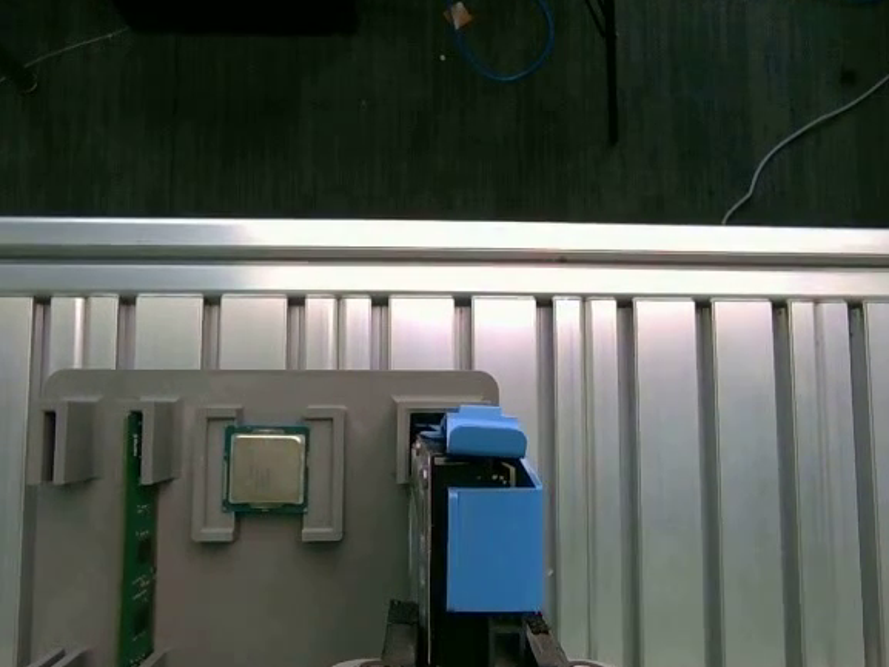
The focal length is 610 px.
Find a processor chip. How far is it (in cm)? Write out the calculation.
Location: (265, 456)
Endpoints: (265, 427), (265, 510)
Span in pixels = 510 - 427 = 83 px
Actual span ~ 3.6 cm
Depth = focal length * actual span / span in pixels = 610 * 3.6 / 83 = 26.5 cm
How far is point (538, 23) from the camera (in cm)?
116.7
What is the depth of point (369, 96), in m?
1.13
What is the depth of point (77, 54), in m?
1.10
